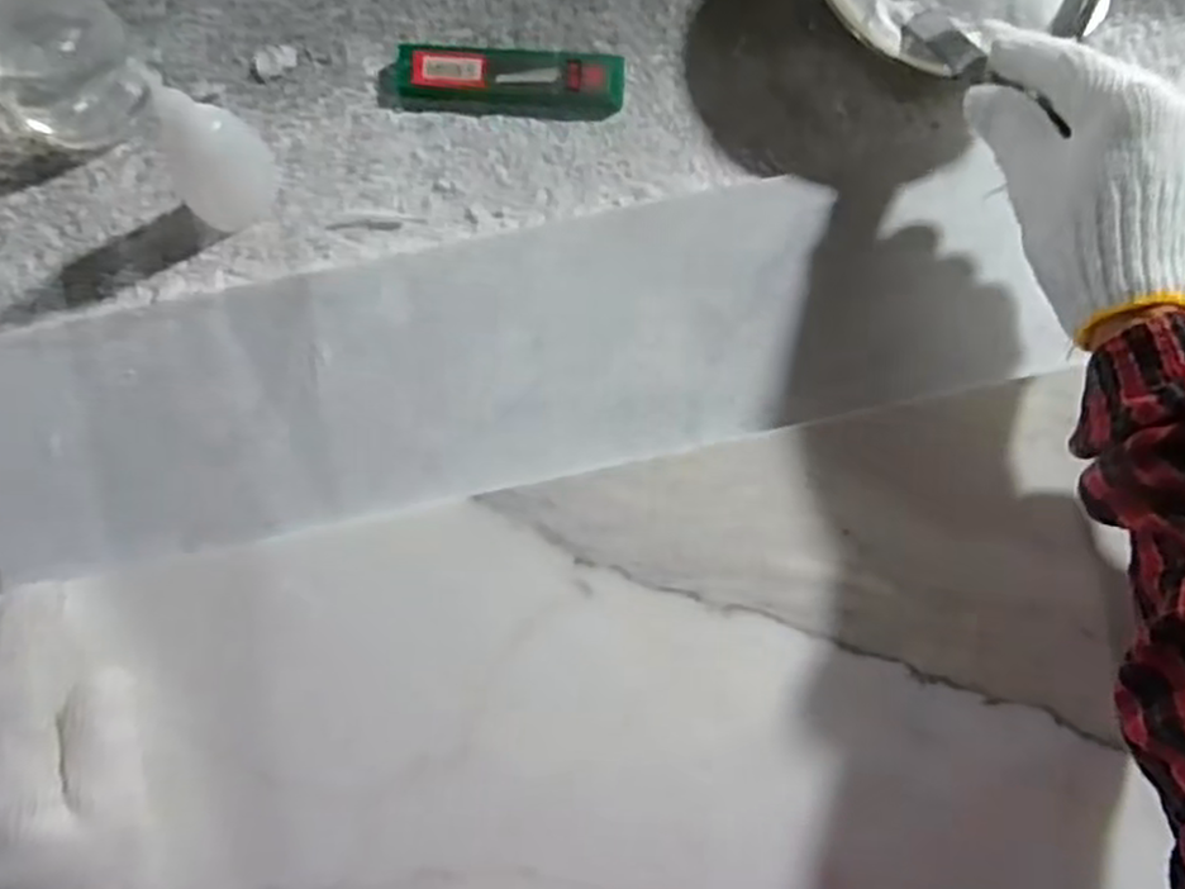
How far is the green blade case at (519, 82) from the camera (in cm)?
44.7
